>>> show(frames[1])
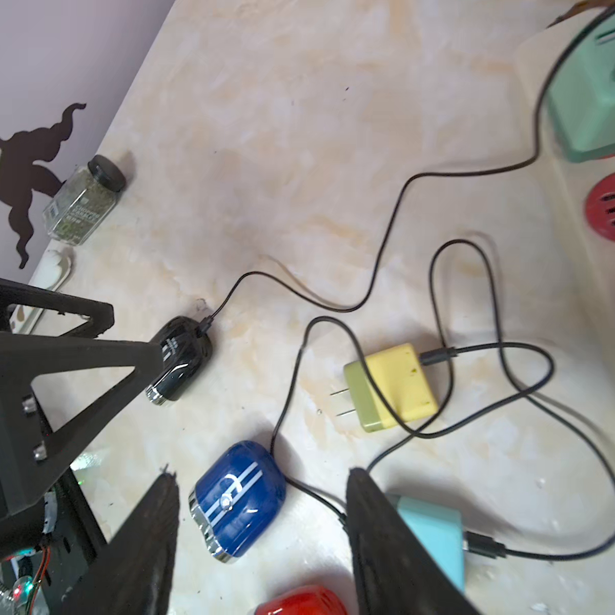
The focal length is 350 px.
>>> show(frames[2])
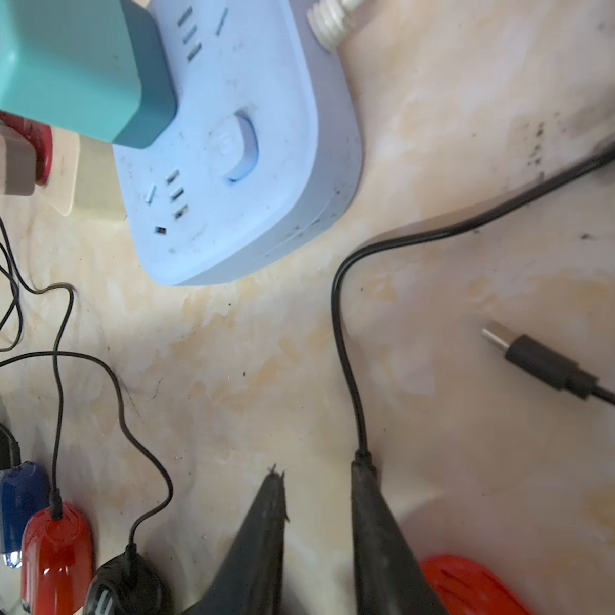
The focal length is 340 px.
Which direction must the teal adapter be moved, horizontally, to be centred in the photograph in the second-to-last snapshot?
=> Left.
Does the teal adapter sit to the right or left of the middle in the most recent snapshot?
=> Left.
